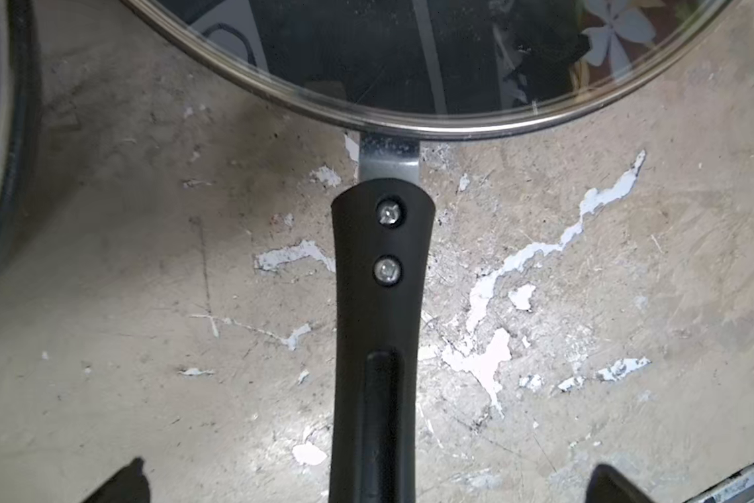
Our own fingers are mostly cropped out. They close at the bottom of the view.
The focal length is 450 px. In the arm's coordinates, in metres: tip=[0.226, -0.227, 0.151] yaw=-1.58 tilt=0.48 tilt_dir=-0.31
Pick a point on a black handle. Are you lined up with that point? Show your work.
Black handle: pixel (377, 367)
Going straight down, the gripper lands at: (350, 417)
Gap right in the image ≈ 0.009 m
Gap up in the image ≈ 0.014 m
Image right, in the arm's axes = (cos(yaw), sin(yaw)) = (cos(-1.58), sin(-1.58)) = (-0.009, -1.000)
Image up, in the arm's axes = (-sin(yaw), cos(yaw)) = (1.000, -0.009)
Move = gap right * image right + gap up * image up = 0.009 * (-0.009, -1.000) + 0.014 * (1.000, -0.009) = (0.014, -0.009) m
Goal = tip + move = (0.226, -0.227) + (0.014, -0.009) = (0.240, -0.236) m
Distance to move = sqrt(0.014^2 + (-0.009)^2) = 0.017 m
Lined up (within 0.02 m)? 0.017 < 0.02, so yes
